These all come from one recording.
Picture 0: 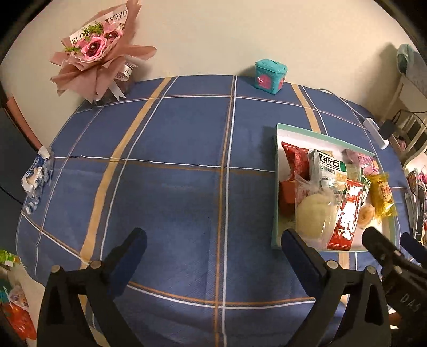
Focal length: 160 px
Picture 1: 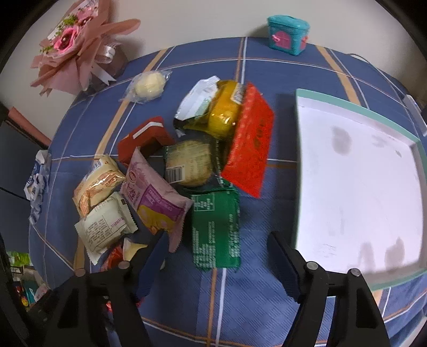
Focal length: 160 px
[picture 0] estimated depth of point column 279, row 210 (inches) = 8.7
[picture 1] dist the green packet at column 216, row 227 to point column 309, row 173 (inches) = 4.5
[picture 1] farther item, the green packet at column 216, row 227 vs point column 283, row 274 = green packet at column 216, row 227
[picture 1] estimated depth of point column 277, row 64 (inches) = 8.9
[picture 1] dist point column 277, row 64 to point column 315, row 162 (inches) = 8.2
